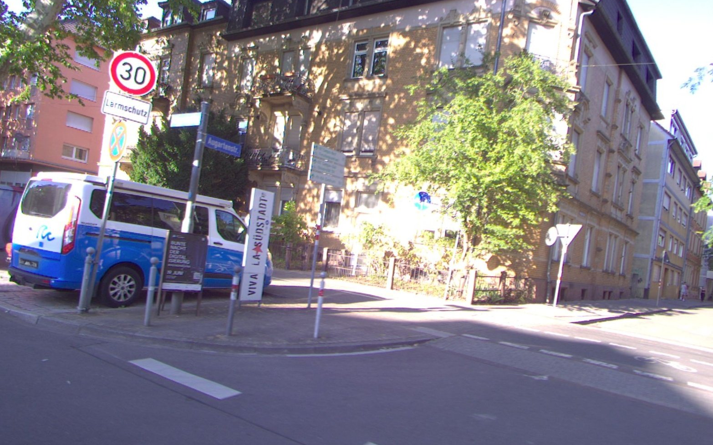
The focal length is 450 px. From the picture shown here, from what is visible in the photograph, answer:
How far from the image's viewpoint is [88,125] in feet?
146

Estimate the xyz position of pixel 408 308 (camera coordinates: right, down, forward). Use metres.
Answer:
(1.36, 2.16, 11.51)

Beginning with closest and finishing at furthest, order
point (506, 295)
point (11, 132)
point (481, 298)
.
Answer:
1. point (481, 298)
2. point (506, 295)
3. point (11, 132)

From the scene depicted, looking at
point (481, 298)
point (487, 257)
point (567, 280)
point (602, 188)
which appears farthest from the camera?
point (602, 188)

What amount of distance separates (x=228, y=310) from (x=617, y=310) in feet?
59.4

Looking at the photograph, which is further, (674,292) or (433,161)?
(674,292)

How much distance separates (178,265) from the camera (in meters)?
7.10

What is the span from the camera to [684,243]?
41.7 m

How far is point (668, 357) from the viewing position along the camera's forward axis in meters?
8.28

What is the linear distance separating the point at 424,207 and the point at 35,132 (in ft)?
133

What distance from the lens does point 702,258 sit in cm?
5819

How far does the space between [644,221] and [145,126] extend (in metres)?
35.4

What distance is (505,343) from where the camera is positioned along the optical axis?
307 inches

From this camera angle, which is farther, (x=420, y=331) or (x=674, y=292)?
(x=674, y=292)

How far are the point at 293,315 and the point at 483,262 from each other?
10.4m

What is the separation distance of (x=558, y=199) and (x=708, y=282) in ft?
201

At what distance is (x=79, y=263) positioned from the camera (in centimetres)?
725

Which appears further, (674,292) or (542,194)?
(674,292)

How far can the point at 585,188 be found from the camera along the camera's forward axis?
20.1 meters

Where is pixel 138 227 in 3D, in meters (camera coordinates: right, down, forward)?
(-3.70, 0.11, 7.96)

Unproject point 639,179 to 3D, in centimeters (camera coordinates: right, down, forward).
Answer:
(1748, -259, 2686)

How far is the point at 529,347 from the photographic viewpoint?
7730mm

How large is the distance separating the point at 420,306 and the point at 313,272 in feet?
25.8
